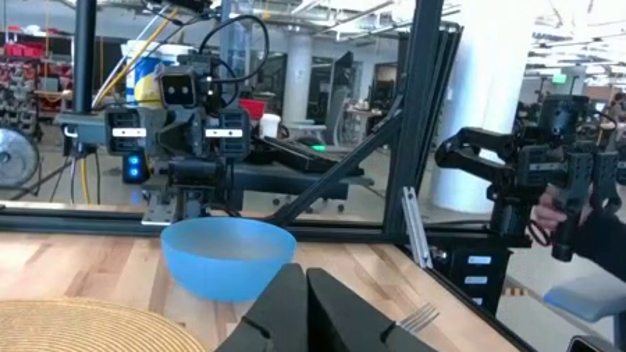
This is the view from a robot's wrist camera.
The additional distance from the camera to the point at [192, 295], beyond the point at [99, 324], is 91 millimetres.
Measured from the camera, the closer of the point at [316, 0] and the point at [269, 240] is the point at [269, 240].
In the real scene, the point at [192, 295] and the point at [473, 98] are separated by 3524 millimetres, point to point.
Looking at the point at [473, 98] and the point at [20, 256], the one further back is the point at [473, 98].
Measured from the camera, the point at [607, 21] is 4137 millimetres away.
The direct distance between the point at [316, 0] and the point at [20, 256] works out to 3919 millimetres.
